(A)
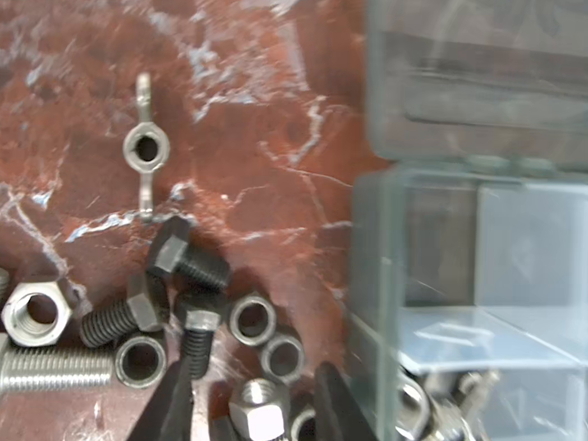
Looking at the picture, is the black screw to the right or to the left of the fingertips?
left
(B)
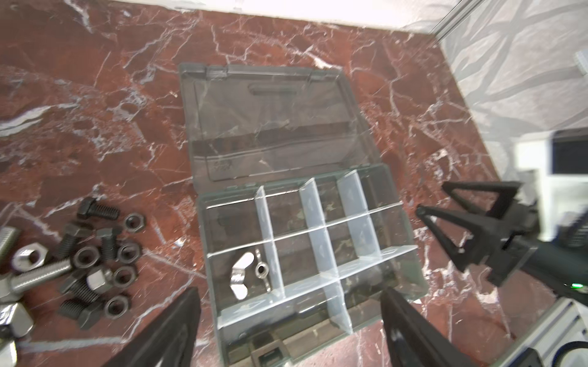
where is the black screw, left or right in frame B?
left
